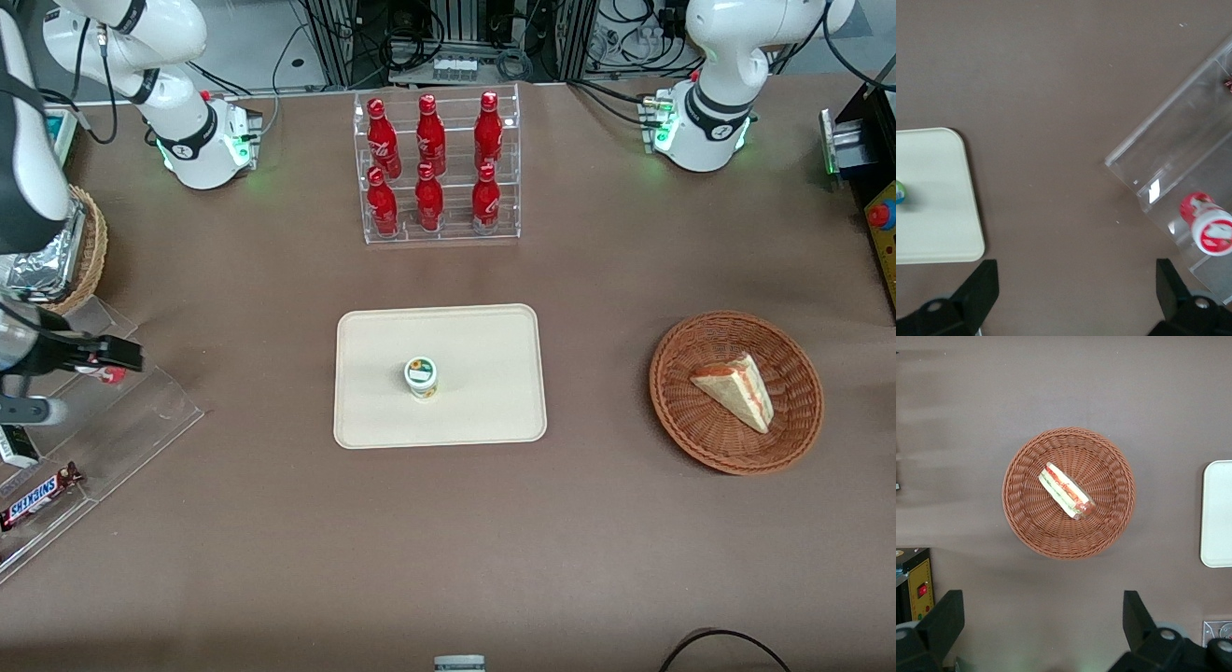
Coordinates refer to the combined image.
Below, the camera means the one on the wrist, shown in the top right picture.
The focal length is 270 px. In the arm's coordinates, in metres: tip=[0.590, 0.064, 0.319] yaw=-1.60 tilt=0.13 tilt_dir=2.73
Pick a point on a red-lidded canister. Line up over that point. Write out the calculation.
Red-lidded canister: at (1213, 228)
Where the gripper would land: (1099, 151)
Error right in the picture ≈ 0.141 m
Error up in the picture ≈ -0.061 m
Picture right, in the arm's axes = (cos(yaw), sin(yaw)) = (cos(-1.60), sin(-1.60)) = (-0.029, -1.000)
Picture up, in the arm's axes = (-sin(yaw), cos(yaw)) = (1.000, -0.029)
Move = error right × picture right + error up × picture up = 0.141 × (-0.029, -1.000) + (-0.061) × (1.000, -0.029) = (-0.065, -0.139) m
Goal = tip + move = (0.590, 0.064) + (-0.065, -0.139) = (0.525, -0.075) m
Length of the move = √((-0.065)² + (-0.139)²) = 0.153 m
Lined up before moving (within 0.02 m)? 0.153 ≥ 0.02, so no
